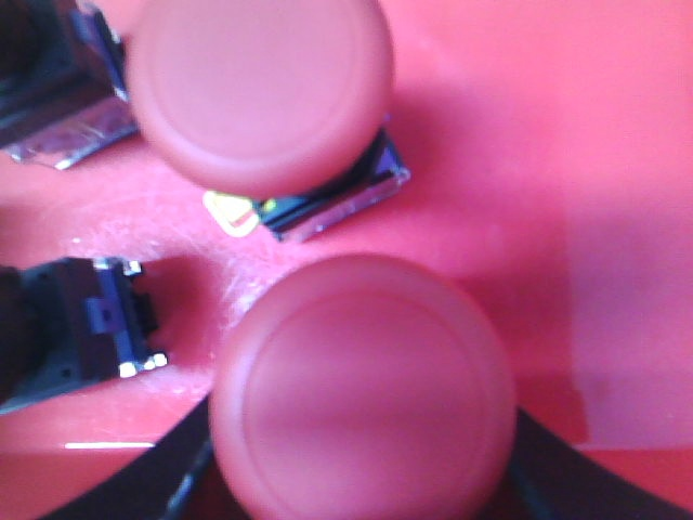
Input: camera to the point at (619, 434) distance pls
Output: 13.8 centimetres
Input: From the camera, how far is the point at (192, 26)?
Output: 7.4 centimetres
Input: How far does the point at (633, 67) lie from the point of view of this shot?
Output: 14.6 centimetres
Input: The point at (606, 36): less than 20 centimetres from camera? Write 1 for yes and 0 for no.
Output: 1
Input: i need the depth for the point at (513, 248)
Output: 14.4 centimetres
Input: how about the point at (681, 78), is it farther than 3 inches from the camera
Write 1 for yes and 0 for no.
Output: 1
